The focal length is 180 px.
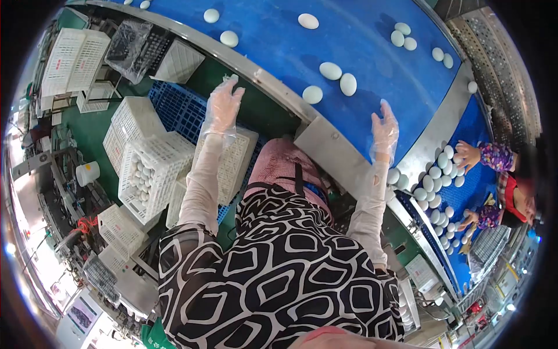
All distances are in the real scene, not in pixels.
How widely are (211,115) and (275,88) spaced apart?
0.177m

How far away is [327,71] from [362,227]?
399 mm

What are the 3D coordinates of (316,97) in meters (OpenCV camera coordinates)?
(0.105, -0.205, 0.417)

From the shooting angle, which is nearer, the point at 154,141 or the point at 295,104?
the point at 295,104

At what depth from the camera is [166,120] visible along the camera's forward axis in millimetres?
1219

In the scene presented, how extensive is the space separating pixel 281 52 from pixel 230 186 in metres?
0.818

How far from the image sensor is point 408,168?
19.00 inches

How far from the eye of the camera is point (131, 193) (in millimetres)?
1028

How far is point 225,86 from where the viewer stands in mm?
384

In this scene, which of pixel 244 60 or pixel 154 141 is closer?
pixel 244 60

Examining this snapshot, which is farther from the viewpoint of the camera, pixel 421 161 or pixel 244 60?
pixel 421 161

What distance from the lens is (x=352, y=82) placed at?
1.276 ft

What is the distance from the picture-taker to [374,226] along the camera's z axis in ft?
1.178

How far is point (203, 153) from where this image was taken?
37.5cm

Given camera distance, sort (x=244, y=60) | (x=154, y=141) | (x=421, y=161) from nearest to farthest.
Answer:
(x=244, y=60), (x=421, y=161), (x=154, y=141)

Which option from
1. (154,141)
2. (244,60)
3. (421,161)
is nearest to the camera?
(244,60)

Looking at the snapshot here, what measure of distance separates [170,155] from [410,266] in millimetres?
2947

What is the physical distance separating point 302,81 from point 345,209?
531 millimetres

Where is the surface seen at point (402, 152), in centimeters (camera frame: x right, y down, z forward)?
(40.6, -7.9, 46.1)

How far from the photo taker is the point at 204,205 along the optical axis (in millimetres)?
352

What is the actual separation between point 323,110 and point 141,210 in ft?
4.122

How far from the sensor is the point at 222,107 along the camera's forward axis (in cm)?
37.6

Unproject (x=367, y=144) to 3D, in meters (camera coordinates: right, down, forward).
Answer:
(0.271, -0.097, 0.469)
